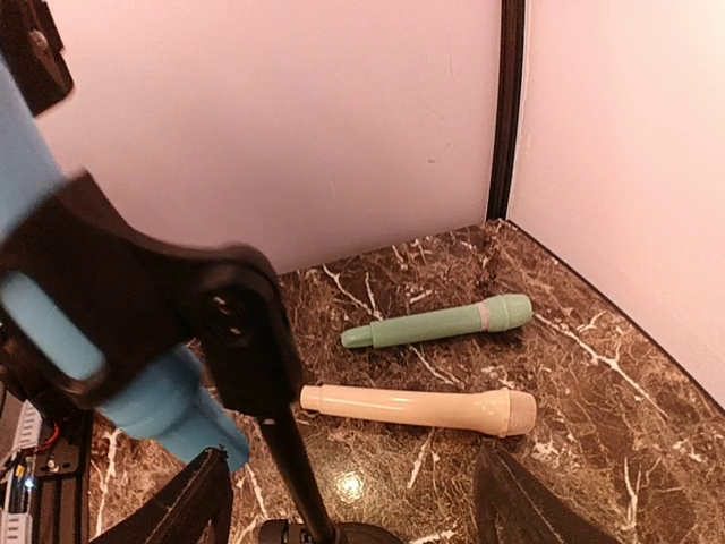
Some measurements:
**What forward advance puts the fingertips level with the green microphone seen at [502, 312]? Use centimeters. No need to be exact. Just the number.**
31

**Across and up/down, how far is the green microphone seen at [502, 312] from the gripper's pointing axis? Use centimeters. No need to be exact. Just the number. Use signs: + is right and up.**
18, -14

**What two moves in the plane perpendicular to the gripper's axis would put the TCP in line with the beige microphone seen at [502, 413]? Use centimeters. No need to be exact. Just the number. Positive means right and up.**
14, -17

